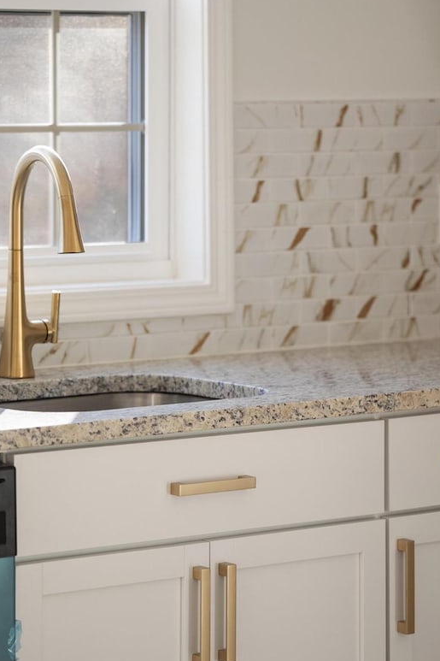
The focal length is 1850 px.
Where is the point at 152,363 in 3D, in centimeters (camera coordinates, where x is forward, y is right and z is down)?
(415, -15, 7)

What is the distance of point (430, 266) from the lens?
470cm

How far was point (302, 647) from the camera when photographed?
11.1 feet

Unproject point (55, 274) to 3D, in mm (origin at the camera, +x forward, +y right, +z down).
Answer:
(4249, -377, -129)

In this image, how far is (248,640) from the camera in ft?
10.8

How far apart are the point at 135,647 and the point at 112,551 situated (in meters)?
0.18

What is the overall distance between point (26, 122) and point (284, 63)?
0.63m

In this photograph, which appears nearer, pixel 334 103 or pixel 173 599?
pixel 173 599

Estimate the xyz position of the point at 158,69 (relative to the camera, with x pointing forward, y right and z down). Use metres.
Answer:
(4.39, -0.15, -0.62)

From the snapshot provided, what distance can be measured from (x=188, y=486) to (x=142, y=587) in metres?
0.19

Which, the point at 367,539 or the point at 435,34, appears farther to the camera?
the point at 435,34

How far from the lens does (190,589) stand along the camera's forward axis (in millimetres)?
3210

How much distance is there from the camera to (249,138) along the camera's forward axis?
4320mm

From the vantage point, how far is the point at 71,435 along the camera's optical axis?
3008 mm

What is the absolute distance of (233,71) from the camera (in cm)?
428

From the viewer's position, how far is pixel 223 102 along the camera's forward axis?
4.25m

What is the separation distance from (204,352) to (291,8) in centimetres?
84

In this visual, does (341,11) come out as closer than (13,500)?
No

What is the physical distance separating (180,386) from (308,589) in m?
0.64

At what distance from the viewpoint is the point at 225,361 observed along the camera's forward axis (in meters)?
4.19

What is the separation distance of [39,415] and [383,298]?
1.68 meters
